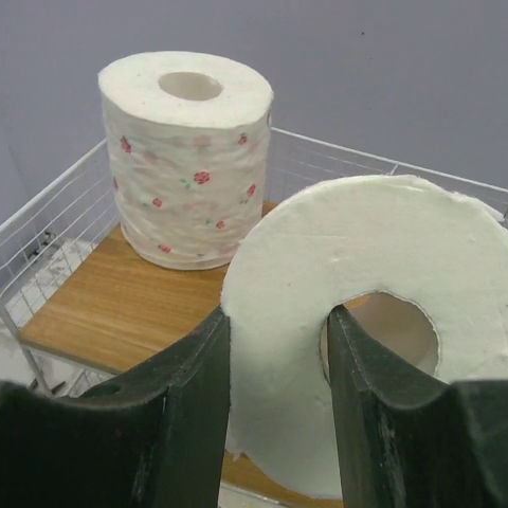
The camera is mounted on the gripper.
The physical length of the dotted paper towel roll at x=185, y=115 comes to roughly 6.0 in.
